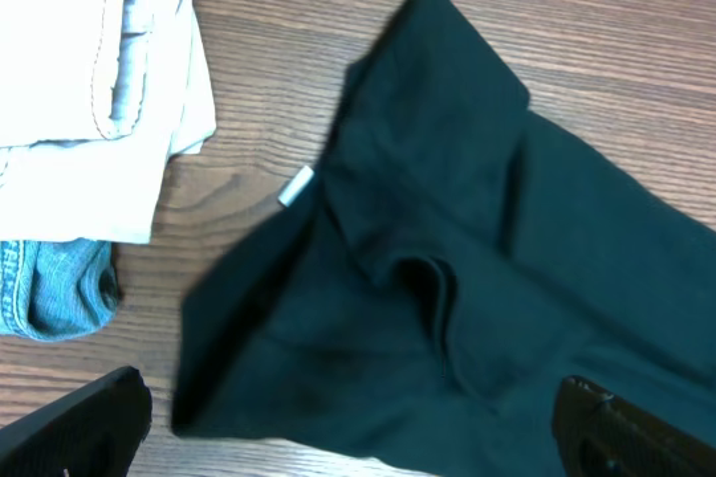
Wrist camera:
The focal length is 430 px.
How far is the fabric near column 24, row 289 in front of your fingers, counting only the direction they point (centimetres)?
10.0
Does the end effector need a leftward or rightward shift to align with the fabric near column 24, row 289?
left
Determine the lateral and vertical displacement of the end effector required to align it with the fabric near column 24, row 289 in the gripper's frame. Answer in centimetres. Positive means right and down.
-15.5, 3.8
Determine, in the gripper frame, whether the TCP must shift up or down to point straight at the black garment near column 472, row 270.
down
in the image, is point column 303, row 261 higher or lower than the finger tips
higher
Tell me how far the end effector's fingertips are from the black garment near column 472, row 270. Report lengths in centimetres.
18.0
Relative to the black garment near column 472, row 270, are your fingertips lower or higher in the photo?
lower
